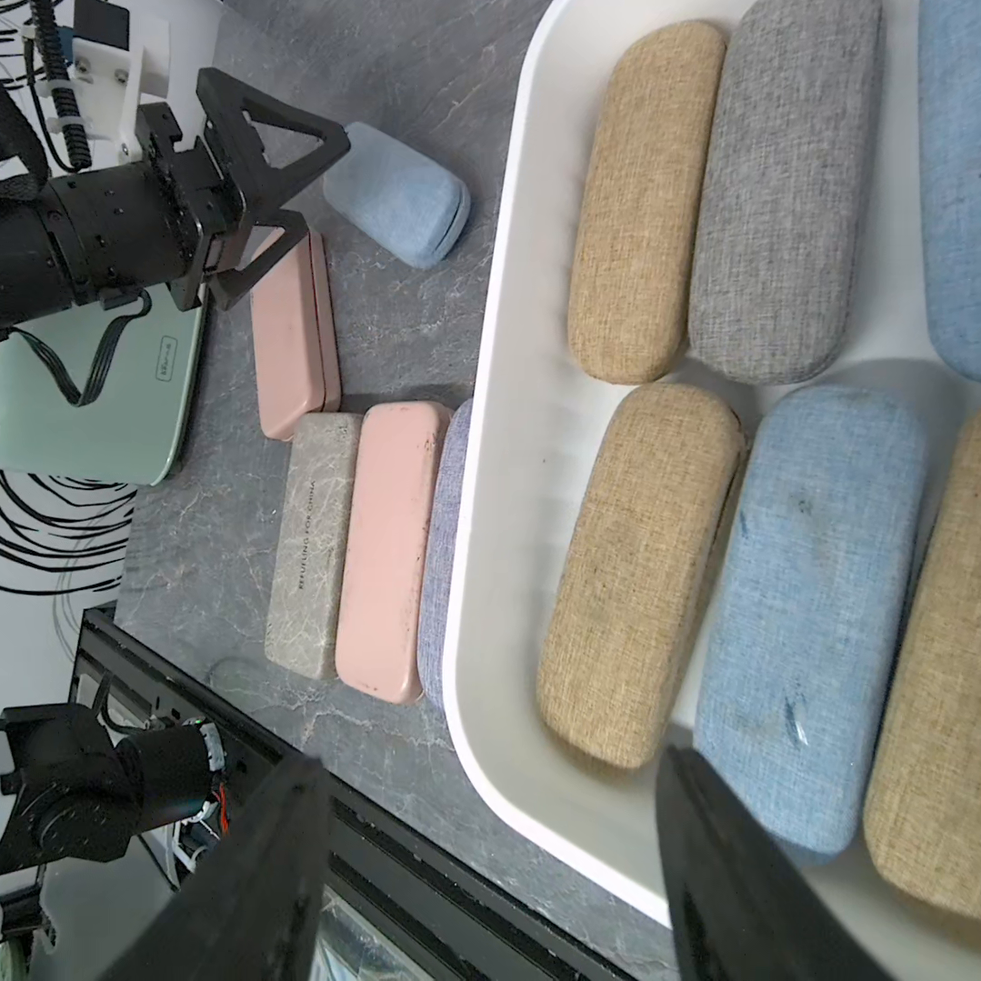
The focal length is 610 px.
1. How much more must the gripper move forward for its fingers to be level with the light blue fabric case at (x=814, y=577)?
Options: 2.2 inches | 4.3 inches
4.3 inches
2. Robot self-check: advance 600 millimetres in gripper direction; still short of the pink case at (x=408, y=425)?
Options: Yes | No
No
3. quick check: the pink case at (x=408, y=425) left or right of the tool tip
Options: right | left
left
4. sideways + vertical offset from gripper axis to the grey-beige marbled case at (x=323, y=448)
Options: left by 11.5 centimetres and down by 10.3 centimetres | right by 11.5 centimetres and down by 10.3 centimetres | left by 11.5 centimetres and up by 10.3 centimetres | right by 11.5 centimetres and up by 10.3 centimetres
left by 11.5 centimetres and down by 10.3 centimetres
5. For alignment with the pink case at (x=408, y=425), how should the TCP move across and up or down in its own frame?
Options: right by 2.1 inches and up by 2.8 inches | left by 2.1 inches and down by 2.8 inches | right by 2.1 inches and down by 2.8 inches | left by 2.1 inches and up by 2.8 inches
left by 2.1 inches and down by 2.8 inches
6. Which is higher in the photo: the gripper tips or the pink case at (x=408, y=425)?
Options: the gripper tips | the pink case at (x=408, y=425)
the pink case at (x=408, y=425)
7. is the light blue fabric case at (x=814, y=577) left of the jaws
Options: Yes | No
No
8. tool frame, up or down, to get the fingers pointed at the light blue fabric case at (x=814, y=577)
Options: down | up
down
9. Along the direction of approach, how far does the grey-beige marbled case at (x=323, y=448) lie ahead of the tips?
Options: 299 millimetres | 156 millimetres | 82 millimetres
299 millimetres
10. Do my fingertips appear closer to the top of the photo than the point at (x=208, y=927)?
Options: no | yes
yes
